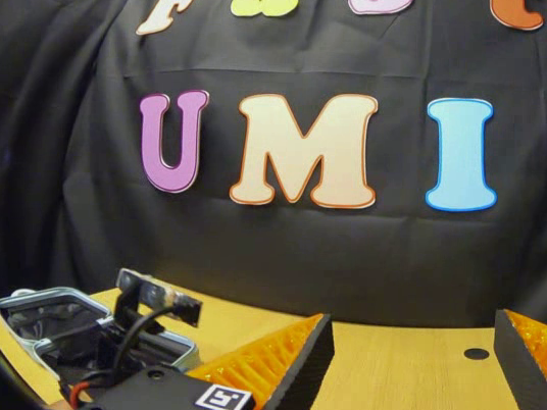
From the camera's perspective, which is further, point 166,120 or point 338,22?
point 166,120

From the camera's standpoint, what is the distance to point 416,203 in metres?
0.74

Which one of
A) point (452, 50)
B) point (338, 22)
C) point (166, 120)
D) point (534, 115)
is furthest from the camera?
point (166, 120)

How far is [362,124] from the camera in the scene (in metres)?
0.78

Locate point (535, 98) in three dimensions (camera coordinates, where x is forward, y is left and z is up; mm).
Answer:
(611, -666, 323)

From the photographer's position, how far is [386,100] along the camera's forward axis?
29.91 inches

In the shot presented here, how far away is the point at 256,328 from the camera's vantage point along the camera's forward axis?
785 mm

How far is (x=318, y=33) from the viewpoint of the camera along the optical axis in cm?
82.1

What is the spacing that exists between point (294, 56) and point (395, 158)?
1.428ft

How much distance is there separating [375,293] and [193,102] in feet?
2.54

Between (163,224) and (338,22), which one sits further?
(163,224)

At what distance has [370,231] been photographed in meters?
0.78

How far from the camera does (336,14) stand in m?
0.81

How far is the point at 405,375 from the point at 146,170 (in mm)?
921

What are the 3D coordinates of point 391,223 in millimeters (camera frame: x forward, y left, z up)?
(762, -285, -55)

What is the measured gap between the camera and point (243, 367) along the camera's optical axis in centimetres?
11.6

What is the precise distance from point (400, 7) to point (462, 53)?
254 millimetres

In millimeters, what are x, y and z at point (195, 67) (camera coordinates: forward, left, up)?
(936, 283, 455)

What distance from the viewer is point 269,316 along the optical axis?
33.53 inches

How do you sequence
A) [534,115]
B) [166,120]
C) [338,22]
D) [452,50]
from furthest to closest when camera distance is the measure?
[166,120] > [338,22] > [452,50] > [534,115]

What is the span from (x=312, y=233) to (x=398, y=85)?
49.0 centimetres

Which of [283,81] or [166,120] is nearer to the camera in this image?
[283,81]

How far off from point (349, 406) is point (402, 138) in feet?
2.28
